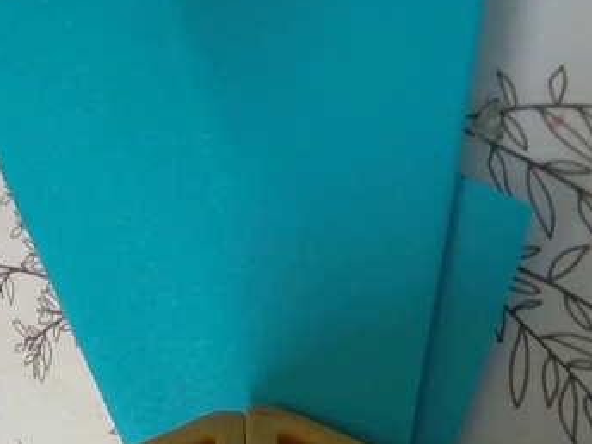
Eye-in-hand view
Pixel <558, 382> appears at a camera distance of 7.5 centimeters.
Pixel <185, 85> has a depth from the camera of 9.1 centimeters.
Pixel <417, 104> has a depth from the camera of 7.6 centimeters.
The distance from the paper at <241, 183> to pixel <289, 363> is 2.4 centimeters.
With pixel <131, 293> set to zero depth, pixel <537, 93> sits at -3.0 centimeters.
